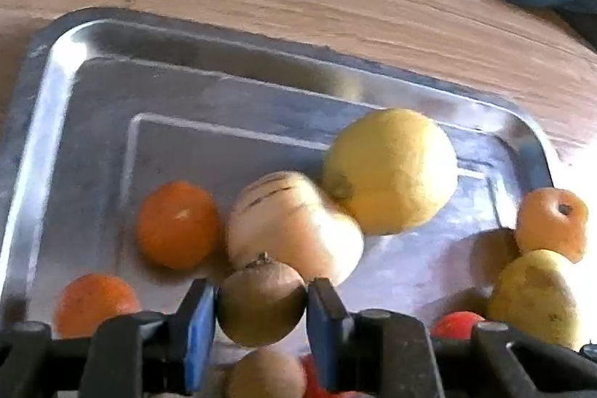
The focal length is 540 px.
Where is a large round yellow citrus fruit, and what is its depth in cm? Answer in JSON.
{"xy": [391, 167], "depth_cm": 21.1}
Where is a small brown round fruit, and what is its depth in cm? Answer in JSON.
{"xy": [265, 384], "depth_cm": 17.8}
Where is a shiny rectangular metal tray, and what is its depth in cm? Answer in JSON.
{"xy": [124, 105], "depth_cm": 24.3}
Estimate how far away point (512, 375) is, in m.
0.07
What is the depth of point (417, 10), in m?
0.36
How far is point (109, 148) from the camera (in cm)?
23.0
